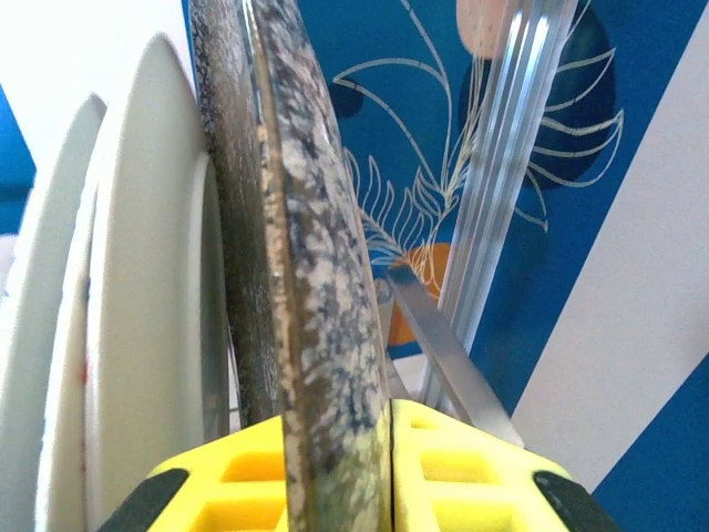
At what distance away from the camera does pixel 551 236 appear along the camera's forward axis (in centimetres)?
40.0

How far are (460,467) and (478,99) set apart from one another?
39.1cm

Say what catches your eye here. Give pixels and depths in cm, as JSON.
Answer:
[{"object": "speckled plate", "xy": [311, 277], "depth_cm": 5.4}]

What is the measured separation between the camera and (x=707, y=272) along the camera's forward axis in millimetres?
274

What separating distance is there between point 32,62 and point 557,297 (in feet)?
1.48

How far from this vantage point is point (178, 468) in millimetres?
64

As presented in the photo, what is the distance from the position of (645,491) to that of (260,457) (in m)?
0.39

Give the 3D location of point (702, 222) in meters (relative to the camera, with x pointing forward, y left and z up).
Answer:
(0.272, -0.222, 0.028)

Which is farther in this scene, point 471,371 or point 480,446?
point 471,371

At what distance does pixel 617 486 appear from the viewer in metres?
0.37

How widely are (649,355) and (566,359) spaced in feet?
0.29

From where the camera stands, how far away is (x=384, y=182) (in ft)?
1.40

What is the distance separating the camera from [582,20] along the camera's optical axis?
1.086ft

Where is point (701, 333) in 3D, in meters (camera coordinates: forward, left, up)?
(0.283, -0.229, -0.044)

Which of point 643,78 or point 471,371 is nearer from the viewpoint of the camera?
point 471,371

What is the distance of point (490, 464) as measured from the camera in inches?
2.64

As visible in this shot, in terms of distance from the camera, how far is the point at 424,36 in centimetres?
35.2
